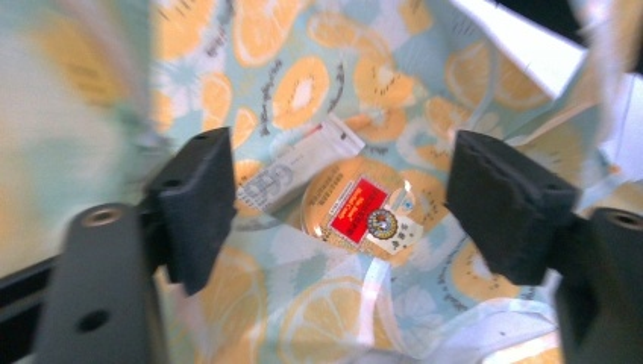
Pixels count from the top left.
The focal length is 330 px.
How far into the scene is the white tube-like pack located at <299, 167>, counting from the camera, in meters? Its depth is about 0.210 meters.
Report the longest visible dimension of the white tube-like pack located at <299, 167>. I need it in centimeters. I'd say 8.9 centimeters.
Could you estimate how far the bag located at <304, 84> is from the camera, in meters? Its depth is about 0.215 meters.
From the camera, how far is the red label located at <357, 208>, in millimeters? Estimated at 198 millimeters.
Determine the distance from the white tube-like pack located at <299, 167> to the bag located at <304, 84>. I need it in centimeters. 5.5 centimeters
